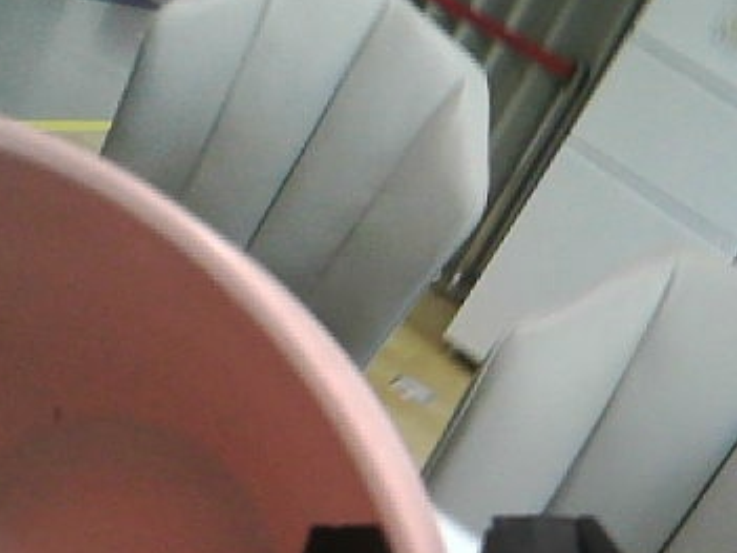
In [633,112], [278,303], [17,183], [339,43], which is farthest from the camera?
[633,112]

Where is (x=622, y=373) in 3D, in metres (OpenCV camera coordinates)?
(0.242, 0.092, 0.968)

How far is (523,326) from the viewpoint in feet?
3.044

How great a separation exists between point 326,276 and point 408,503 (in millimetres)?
1350

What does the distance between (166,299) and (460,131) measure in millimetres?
1300

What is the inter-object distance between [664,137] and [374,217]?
164.8cm

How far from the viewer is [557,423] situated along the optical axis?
37.29 inches

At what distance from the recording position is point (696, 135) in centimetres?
278.4

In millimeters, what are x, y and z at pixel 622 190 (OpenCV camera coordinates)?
(714, -242, 2878)

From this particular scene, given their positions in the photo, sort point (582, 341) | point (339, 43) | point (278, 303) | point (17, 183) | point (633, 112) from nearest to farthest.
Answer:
point (278, 303) < point (17, 183) < point (582, 341) < point (339, 43) < point (633, 112)

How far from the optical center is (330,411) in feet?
0.326

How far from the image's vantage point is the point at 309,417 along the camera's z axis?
12.8 centimetres

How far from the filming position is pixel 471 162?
4.555 ft

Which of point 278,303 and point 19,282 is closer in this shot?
point 278,303

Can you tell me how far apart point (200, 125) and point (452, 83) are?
0.351 m

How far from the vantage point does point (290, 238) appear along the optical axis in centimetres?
146.8

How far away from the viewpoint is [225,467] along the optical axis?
0.150m

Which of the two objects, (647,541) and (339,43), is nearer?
(647,541)

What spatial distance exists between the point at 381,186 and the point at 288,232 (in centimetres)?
15.2

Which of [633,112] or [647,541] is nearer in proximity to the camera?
[647,541]

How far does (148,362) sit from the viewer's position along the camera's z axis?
0.474ft

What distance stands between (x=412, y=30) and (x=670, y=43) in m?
1.545

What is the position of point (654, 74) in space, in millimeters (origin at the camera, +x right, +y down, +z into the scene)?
(784, -552, 2824)
